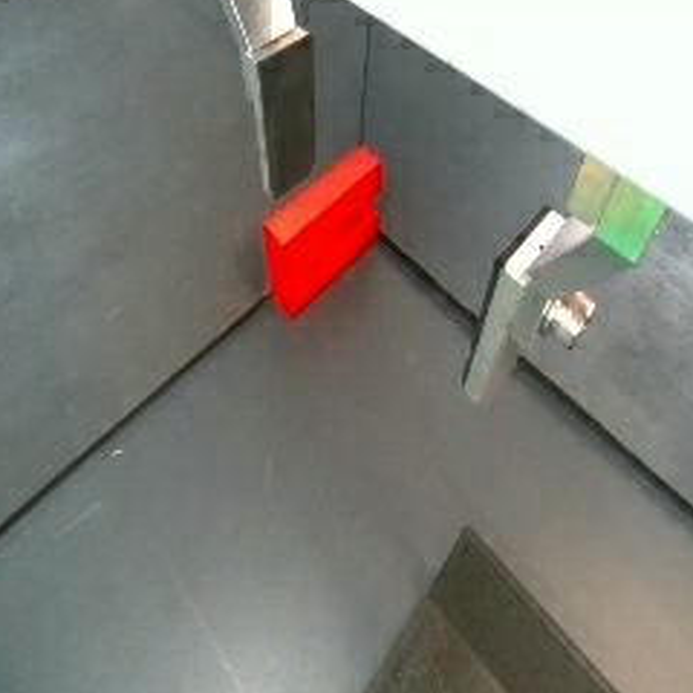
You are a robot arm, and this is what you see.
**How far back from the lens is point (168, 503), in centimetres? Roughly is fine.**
30 centimeters

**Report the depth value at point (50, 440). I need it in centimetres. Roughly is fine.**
29 centimeters

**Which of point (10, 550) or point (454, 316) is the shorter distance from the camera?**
Point (10, 550)

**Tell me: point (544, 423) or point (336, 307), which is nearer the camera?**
Point (544, 423)

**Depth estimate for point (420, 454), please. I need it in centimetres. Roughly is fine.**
31 centimeters

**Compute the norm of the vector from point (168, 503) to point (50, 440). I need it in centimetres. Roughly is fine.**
8 centimeters

